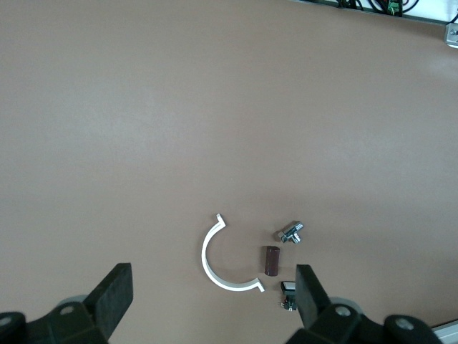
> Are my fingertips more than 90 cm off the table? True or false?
false
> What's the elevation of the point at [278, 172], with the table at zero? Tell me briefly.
Relative to the table, the height of the point at [278, 172] is 0.0 cm.
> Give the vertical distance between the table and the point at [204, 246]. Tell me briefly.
Measured up from the table, the point at [204, 246] is at 1.6 cm.
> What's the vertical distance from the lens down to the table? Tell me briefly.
The camera is 62.1 cm above the table.
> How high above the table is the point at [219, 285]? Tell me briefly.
The point at [219, 285] is 1.9 cm above the table.
